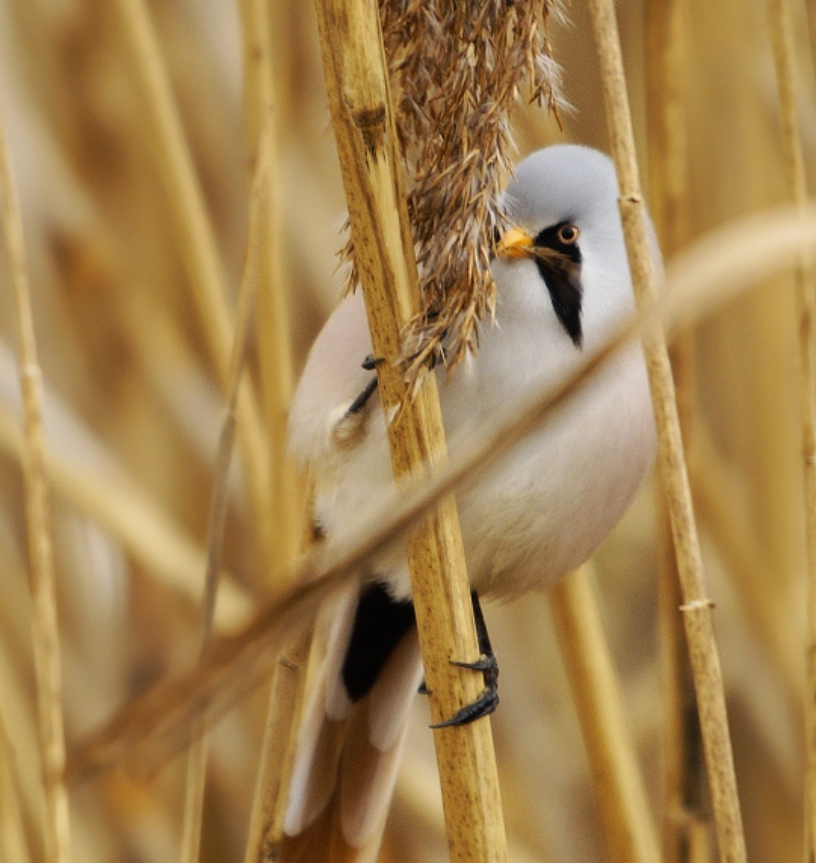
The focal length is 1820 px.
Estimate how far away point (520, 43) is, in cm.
27.8
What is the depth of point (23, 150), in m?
0.450
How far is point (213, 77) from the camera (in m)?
0.476
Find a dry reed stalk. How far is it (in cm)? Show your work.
Pixel: (218, 490)
Edges: (188, 859), (266, 127)
Size in the image = sqrt((266 - 188)^2 + (859 - 127)^2) = 736 px
Actual size: about 12.8 cm
Distance from the camera = focal length * actual size / size in the image = 1820 * 12.8 / 736 = 31.7 cm
